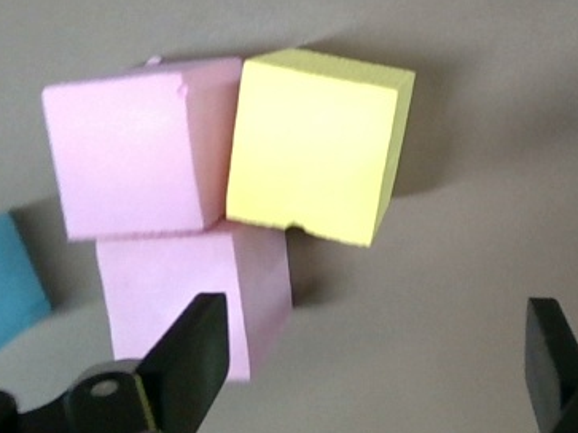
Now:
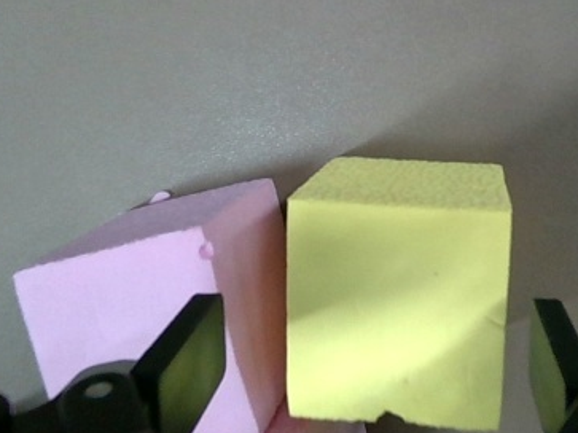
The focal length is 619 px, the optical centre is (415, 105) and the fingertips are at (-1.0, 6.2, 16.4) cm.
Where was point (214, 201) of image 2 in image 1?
[193, 64]
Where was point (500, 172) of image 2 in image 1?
[412, 76]
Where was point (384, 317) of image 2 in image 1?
[301, 154]
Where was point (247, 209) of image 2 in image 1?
[217, 72]
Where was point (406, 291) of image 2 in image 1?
[318, 138]
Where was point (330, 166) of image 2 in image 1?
[284, 51]
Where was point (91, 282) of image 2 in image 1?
[98, 101]
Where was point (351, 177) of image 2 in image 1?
[296, 58]
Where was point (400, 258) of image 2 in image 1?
[318, 114]
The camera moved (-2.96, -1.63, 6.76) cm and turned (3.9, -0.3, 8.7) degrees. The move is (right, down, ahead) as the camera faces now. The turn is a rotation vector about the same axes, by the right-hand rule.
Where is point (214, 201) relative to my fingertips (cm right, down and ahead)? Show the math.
In image 1: (193, 64)
Lens distortion: small
With the camera's turn undone = (193, 64) rotated by (-3.9, 0.3, -8.7) degrees = (196, 140)
Shift in y = 140 - 201 = -61 px
Pixels from centre = 140 - 105 = 35 px
Depth = (focal length * move down - pixels from centre * move ahead) / shift = (619 * (-1.63) - 35 * 6.76) / (-61) = (-1008.97 - 236.6) / (-61) = -1245.57 / (-61) = 20.4 cm
Right of the camera = (x - centre x) * depth / focal length = (214 - 415) * 20.4 / 619 = -6.6 cm
Down from the camera = (y - centre y) * depth / focal length = (201 - 105) * 20.4 / 619 = 3.2 cm
Offset = (right, down, depth) - fingertips = (-6.6, 3.2, 20.4) - (-1.0, 6.2, 16.4) = (-5.6, -3.0, 4.0) cm
Between the fingers? no
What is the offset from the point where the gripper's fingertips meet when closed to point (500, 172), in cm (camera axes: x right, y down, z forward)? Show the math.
In image 1: (412, 76)
Lens distortion: small
With the camera's turn undone = (412, 76) rotated by (-3.9, 0.3, -8.7) degrees = (414, 119)
Shift in x = 414 - 500 = -86 px
Pixels from centre = 414 - 415 = -1 px
Depth = (focal length * move right - pixels from centre * move ahead) / shift = (619 * (-2.96) - (-1) * 6.76) / (-86) = (-1832.24 - (-6.76)) / (-86) = -1825.48 / (-86) = 21.2 cm
Right of the camera = (x - centre x) * depth / focal length = (500 - 415) * 21.2 / 619 = 2.9 cm
Down from the camera = (y - centre y) * depth / focal length = (172 - 105) * 21.2 / 619 = 2.3 cm
Offset = (right, down, depth) - fingertips = (2.9, 2.3, 21.2) - (-1.0, 6.2, 16.4) = (3.9, -3.9, 4.8) cm
Between the fingers? no
